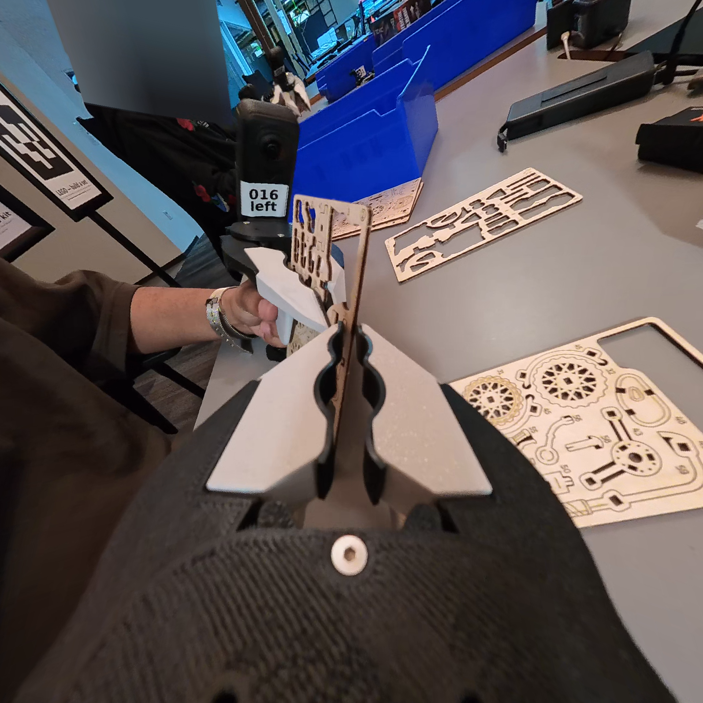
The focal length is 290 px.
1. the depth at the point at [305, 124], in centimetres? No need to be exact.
56 cm
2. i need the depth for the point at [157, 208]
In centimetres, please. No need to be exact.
366 cm
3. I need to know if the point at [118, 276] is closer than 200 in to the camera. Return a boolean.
True
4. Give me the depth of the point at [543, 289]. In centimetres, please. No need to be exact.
21 cm
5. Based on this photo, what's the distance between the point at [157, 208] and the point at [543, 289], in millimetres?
4622 mm
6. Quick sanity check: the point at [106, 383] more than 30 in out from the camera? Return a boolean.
False
